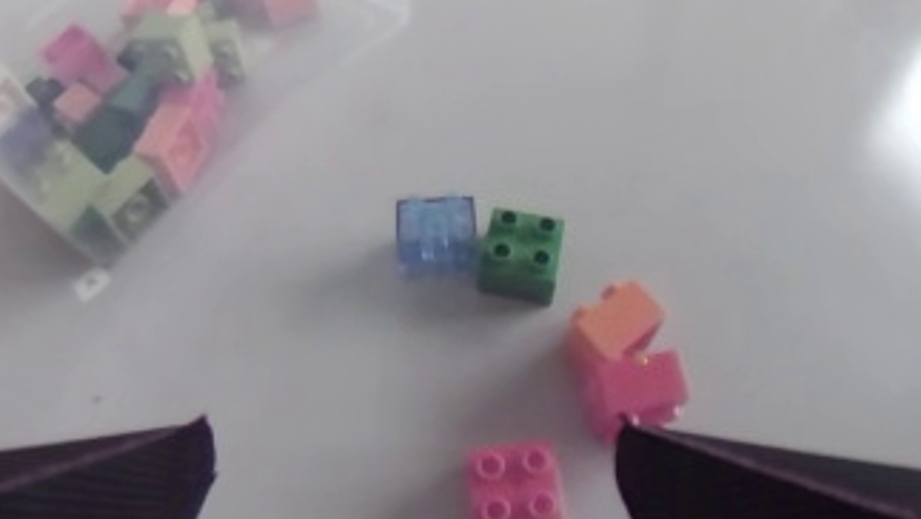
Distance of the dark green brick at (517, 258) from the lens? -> about 10.1 inches
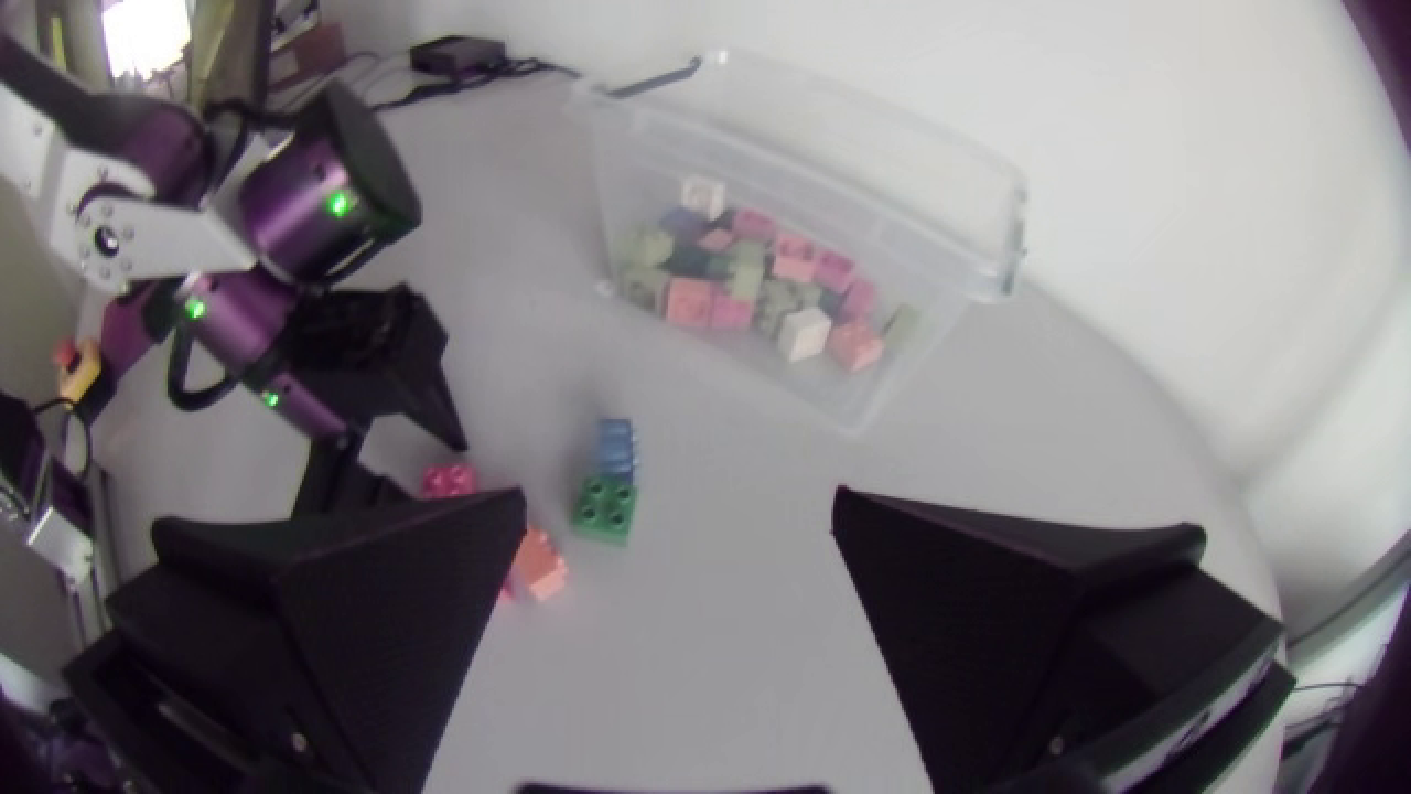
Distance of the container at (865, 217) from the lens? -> about 8.3 inches
